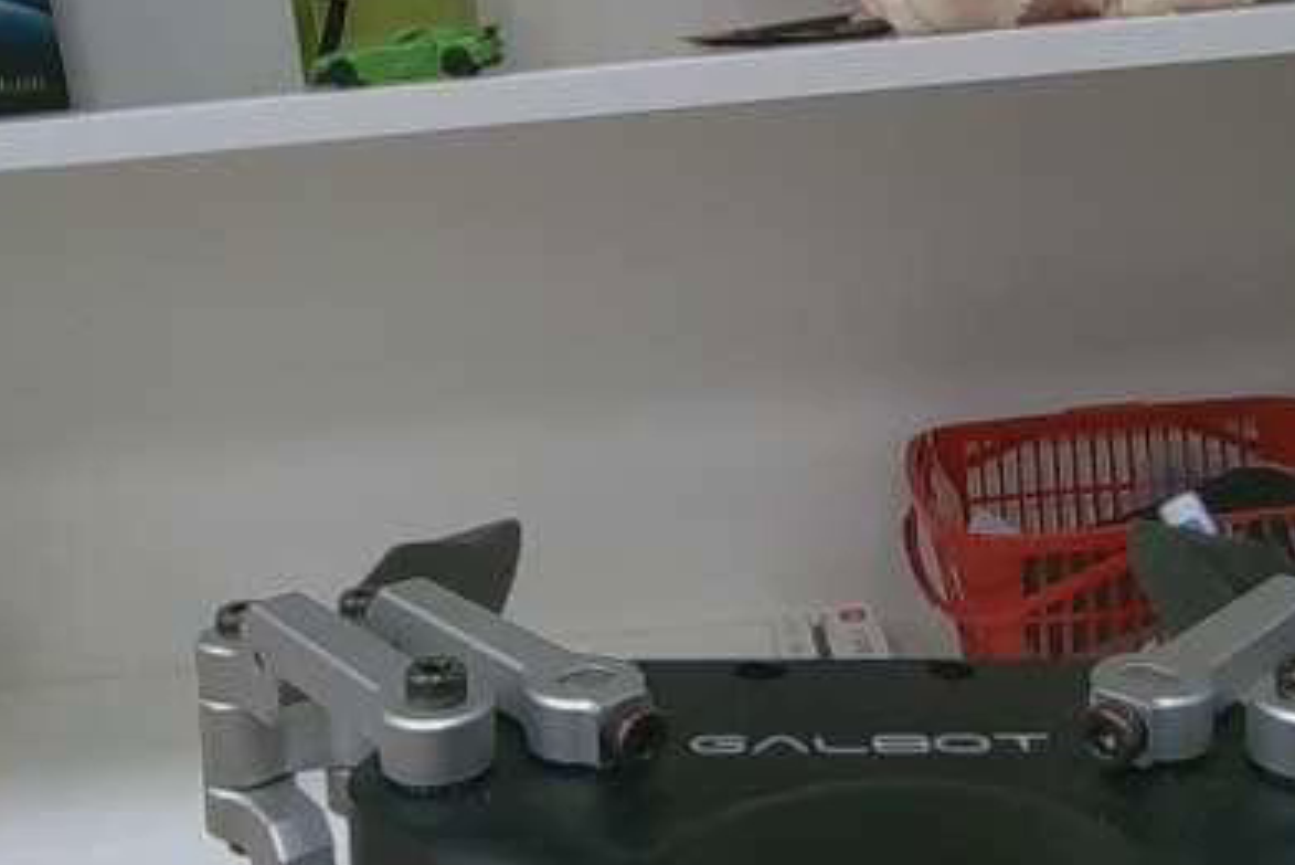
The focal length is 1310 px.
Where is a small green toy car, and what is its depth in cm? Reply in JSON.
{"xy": [428, 54], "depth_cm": 55.7}
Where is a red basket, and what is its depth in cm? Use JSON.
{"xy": [1038, 584], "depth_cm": 60.2}
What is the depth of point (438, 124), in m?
0.50
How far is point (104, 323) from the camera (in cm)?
75.1
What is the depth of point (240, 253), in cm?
74.4
